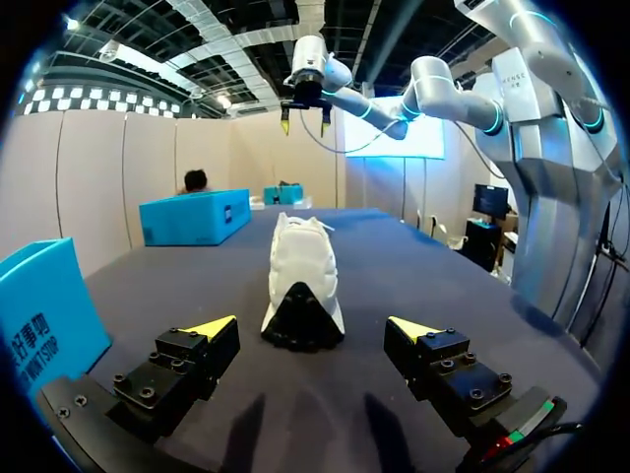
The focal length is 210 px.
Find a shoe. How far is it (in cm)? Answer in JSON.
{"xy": [302, 317], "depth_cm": 18.3}
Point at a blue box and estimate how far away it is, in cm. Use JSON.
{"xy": [200, 219], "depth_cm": 51.2}
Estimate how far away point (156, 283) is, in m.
0.313
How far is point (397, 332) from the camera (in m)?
0.086
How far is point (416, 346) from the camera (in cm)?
6.9
